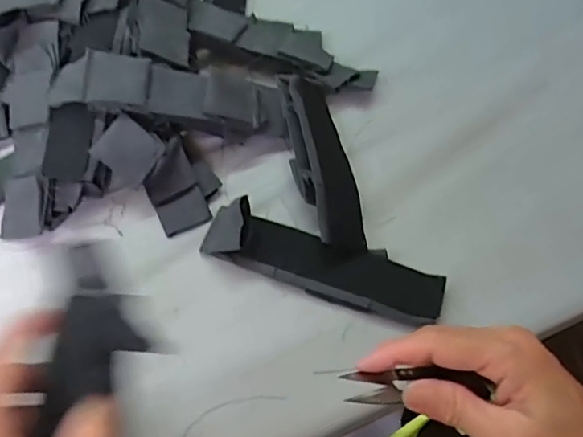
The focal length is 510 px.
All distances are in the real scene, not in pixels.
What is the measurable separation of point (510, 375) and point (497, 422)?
0.024 metres

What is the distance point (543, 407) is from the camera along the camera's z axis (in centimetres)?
24.0

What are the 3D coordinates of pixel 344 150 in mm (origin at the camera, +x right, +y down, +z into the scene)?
(50, -64, 479)

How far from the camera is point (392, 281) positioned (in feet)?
1.346

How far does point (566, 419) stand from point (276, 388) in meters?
0.201

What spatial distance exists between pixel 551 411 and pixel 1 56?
0.527 m

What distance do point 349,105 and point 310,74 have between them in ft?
0.161

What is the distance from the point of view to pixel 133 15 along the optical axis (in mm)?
484

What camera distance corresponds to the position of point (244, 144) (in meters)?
0.488

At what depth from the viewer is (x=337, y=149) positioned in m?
0.467

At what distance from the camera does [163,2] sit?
0.519m

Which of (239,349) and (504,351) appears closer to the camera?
(504,351)

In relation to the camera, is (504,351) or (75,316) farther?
(75,316)

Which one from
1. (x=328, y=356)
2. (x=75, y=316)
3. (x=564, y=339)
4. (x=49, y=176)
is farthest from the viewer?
(x=564, y=339)

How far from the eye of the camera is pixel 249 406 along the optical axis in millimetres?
375

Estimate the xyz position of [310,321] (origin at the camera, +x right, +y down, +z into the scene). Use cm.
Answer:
(1.5, 8.2, 40.3)

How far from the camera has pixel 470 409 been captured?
25.6 cm

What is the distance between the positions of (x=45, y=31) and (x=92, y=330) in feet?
1.043

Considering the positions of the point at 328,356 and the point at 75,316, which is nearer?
the point at 75,316

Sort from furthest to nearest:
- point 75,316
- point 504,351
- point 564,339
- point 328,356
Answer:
point 564,339 > point 328,356 > point 75,316 > point 504,351

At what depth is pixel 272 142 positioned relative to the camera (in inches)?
19.13

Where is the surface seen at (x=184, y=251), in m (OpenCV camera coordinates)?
(-0.090, 0.027, 0.430)

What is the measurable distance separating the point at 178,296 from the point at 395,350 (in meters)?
0.200
